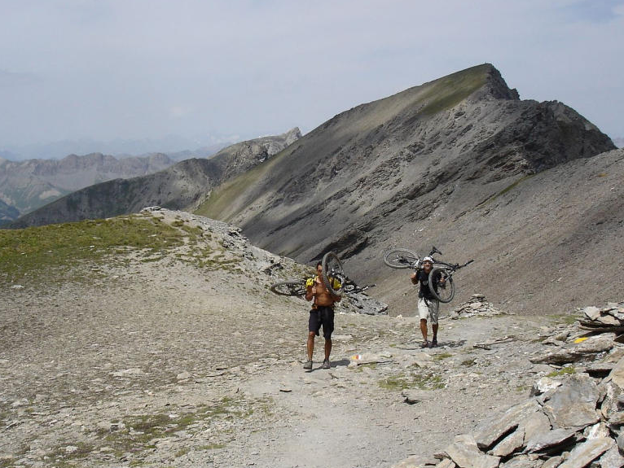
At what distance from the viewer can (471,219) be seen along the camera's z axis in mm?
56329

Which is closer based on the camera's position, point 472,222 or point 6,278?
point 6,278

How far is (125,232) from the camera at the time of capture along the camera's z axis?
38.1m

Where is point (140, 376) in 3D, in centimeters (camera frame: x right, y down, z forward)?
(-471, 391, 1645)

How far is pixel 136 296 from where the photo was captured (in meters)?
27.7

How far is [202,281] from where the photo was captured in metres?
31.3

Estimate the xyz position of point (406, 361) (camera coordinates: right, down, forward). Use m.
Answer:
(2.50, 3.42, 16.46)

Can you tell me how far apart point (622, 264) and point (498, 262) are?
9136 millimetres

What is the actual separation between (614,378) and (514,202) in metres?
47.1

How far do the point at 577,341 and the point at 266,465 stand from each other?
7776 millimetres

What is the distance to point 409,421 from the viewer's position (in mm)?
11739

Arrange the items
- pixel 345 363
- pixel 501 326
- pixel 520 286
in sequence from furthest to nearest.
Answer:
1. pixel 520 286
2. pixel 501 326
3. pixel 345 363

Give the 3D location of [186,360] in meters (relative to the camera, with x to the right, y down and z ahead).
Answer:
(-3.75, 3.77, 17.98)

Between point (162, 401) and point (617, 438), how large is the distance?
32.2 ft

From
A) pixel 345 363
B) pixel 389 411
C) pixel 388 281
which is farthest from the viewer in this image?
pixel 388 281

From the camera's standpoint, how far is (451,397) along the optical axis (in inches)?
504

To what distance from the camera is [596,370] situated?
9.82 meters

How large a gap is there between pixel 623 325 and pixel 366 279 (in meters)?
40.7

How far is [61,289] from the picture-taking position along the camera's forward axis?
28137mm

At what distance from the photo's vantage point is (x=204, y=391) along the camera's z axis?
14785mm

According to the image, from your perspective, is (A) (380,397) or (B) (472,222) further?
(B) (472,222)

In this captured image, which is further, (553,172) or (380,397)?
(553,172)

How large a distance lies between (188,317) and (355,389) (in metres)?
11.8
